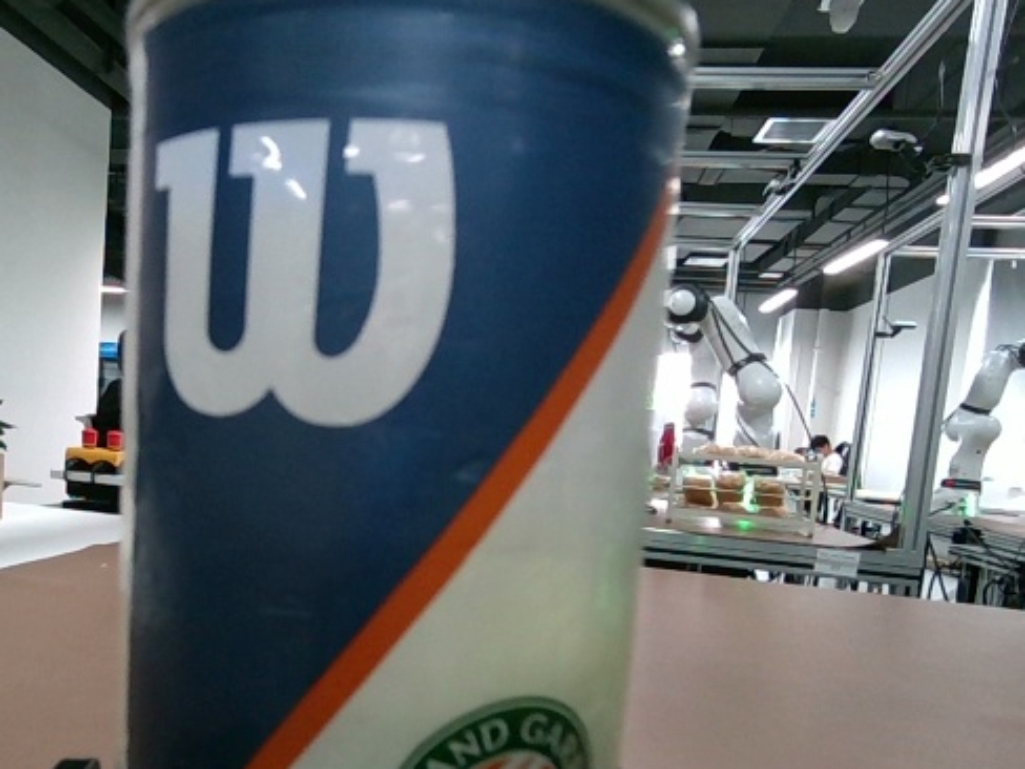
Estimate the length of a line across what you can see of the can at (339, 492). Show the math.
True size ≈ 6.0 cm
Endpoints: (124, 490), (642, 496)
Size in pixels = √((642 - 124)² + (496 - 490)²) = 518 px
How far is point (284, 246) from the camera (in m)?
0.079
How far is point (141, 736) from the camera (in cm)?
9.6
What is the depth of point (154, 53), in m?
0.085
